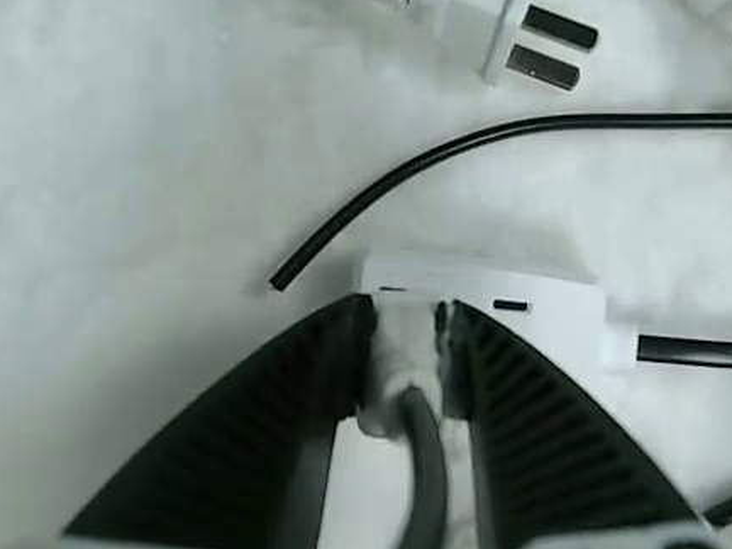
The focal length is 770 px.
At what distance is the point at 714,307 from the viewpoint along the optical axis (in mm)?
158

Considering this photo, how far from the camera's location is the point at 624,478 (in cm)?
9.1

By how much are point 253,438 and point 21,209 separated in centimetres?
11.0

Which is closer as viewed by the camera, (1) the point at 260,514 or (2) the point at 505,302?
(1) the point at 260,514

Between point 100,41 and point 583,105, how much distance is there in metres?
0.113

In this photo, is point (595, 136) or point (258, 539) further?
point (595, 136)

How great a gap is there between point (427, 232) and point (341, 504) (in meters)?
0.060

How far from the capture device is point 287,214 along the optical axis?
17.3cm

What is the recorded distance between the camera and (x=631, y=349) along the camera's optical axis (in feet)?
0.513

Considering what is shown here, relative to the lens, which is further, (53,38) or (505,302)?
(53,38)

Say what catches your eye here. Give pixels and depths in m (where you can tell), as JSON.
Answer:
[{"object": "tabletop", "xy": [90, 73], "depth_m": 0.183}, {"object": "white plug", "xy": [388, 380], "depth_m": 0.122}, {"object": "white socket block", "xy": [504, 314]}]

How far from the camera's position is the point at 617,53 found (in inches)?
6.43

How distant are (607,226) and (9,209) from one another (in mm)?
135

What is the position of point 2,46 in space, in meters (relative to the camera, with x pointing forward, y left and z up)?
(0.187, 0.086, 0.054)

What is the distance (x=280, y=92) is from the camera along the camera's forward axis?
0.175 metres

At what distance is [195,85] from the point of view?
17.8 cm

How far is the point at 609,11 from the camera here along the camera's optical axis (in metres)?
0.164

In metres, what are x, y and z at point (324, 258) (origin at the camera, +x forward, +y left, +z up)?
(0.171, 0.009, 0.004)
